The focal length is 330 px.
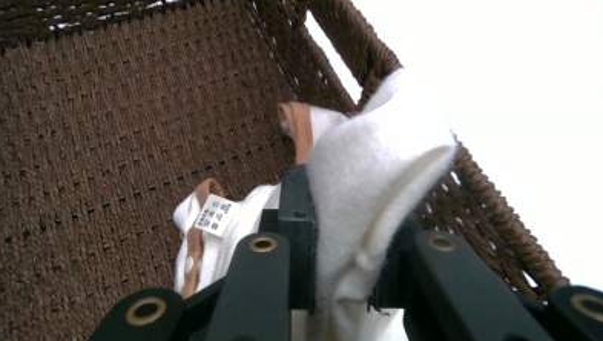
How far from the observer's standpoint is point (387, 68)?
5.98 inches

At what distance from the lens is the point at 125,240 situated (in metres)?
0.221

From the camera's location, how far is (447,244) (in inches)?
2.93

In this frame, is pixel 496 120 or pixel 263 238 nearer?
pixel 263 238

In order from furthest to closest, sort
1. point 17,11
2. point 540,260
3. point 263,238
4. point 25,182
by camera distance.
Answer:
point 17,11 → point 25,182 → point 540,260 → point 263,238

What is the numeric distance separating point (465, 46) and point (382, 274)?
0.324 m

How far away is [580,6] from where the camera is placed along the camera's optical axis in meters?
0.370

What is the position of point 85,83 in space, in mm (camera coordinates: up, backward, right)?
(72, -272, -180)

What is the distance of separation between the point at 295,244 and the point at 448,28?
0.343 m

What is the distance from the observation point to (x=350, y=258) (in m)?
0.082

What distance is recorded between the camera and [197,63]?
290 millimetres

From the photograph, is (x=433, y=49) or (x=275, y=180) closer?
(x=275, y=180)

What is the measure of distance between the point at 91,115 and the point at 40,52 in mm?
87

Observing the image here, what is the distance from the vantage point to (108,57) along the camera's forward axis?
0.937 feet

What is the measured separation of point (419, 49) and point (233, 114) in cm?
19.3

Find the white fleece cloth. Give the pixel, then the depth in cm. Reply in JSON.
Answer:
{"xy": [370, 188], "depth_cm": 7.7}

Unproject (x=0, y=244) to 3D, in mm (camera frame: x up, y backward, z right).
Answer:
(-49, -212, -196)

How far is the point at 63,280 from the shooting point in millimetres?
206
